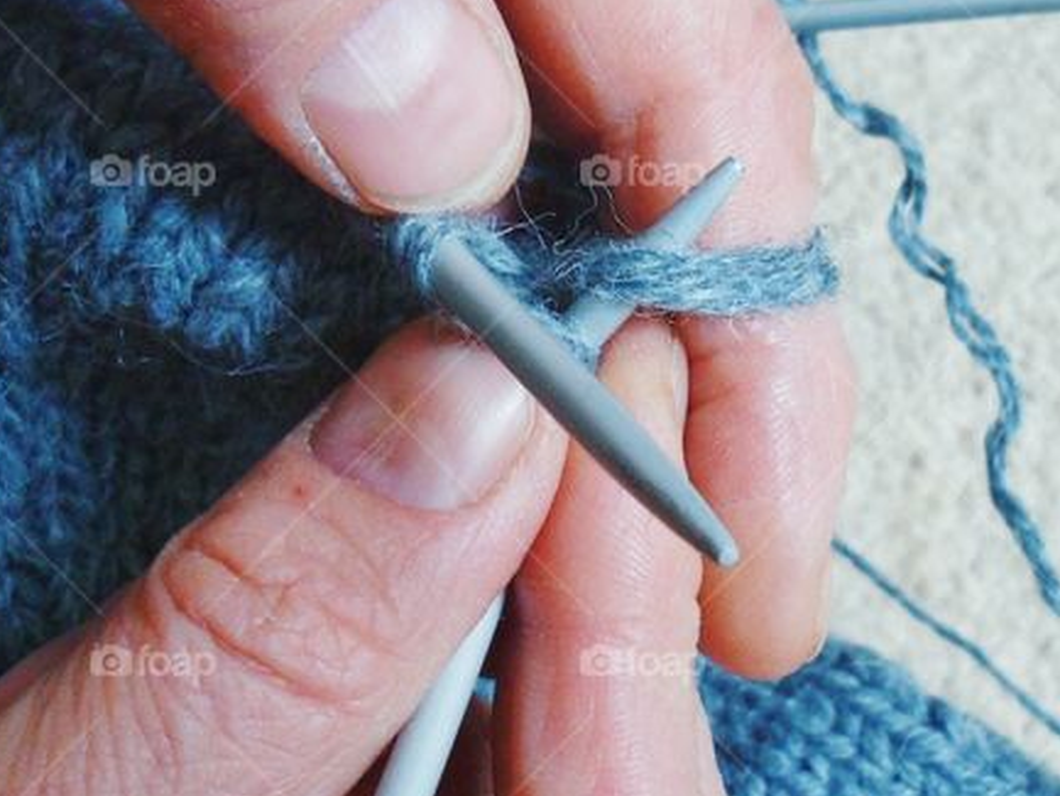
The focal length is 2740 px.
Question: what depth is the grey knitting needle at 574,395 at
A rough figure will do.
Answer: 19 centimeters

